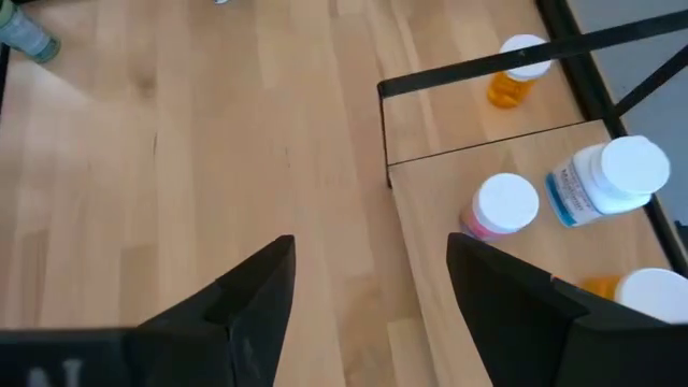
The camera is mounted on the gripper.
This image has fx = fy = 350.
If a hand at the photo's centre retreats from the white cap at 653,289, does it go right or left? Left.
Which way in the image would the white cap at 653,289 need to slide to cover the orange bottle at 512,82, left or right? Left.
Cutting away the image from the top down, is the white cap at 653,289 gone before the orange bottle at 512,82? No.
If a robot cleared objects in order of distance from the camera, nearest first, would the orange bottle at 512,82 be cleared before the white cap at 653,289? No.
